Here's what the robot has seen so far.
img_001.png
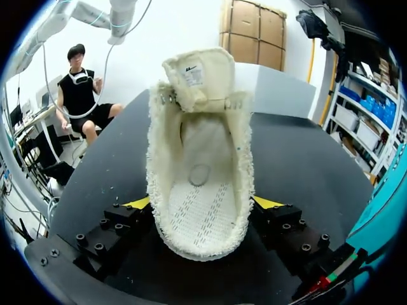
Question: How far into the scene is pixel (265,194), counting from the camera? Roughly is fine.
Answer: 14 centimeters

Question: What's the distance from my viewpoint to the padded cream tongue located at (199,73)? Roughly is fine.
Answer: 15 centimeters

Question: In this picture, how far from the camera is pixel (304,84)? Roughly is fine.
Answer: 32 centimeters

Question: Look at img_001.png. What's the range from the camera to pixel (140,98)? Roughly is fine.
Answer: 42 centimeters

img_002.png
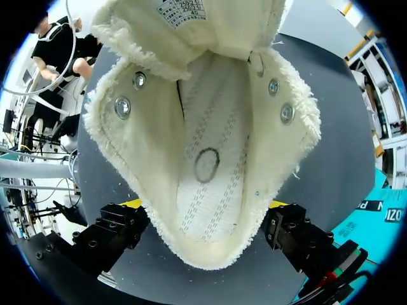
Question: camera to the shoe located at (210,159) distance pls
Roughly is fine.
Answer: 13 centimeters

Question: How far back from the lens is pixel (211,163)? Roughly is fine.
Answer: 13 centimeters

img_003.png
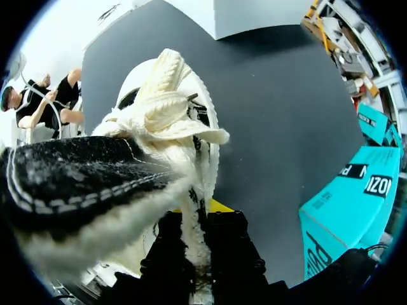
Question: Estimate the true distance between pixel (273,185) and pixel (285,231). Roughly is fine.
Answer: 12 centimeters

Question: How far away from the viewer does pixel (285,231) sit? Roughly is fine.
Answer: 20 centimeters

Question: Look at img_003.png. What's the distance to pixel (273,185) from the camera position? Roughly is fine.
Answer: 21 centimeters

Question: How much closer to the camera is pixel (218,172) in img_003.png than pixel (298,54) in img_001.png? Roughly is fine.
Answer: 93 centimeters

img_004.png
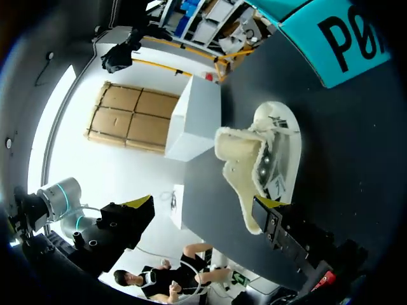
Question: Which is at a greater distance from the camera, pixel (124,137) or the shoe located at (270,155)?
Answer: pixel (124,137)

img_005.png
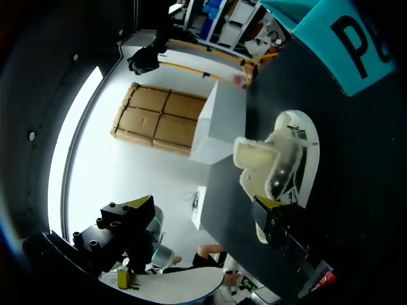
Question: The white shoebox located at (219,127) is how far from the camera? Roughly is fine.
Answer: 46 centimeters

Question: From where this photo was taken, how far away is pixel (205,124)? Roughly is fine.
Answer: 85 centimeters

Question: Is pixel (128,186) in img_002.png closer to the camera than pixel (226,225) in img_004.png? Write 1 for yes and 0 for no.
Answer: 1

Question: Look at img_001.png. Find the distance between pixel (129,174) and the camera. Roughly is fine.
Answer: 15 centimeters

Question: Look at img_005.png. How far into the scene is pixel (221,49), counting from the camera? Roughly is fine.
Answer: 183 centimeters

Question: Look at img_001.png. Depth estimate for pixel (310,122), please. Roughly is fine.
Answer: 38 centimeters

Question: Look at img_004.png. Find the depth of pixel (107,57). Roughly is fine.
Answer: 92 centimeters

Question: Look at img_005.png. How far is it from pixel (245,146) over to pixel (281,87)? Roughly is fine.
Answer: 25 centimeters

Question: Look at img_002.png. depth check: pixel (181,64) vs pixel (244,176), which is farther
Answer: pixel (244,176)

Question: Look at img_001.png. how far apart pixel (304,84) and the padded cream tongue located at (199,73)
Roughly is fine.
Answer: 41 centimeters

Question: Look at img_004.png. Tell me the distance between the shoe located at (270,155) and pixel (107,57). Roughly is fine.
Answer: 176 centimeters

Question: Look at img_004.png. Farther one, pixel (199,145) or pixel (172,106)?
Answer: pixel (172,106)

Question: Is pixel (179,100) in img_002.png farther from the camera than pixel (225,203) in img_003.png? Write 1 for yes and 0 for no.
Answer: 0

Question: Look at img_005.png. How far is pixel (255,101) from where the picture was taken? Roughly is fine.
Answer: 46 centimeters

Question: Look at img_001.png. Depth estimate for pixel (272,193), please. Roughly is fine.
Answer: 14 centimeters

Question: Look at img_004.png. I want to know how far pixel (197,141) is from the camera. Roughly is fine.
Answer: 49 centimeters

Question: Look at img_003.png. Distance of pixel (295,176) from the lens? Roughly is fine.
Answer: 20 centimeters

